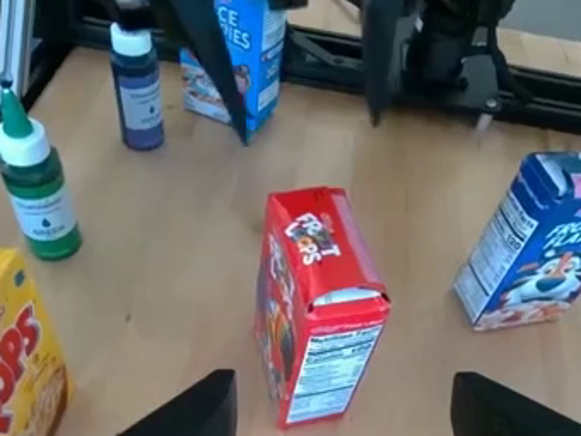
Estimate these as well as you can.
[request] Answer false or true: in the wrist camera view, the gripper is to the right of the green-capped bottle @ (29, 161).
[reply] true
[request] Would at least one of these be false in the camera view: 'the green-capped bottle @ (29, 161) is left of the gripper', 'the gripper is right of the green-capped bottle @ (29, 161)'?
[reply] no
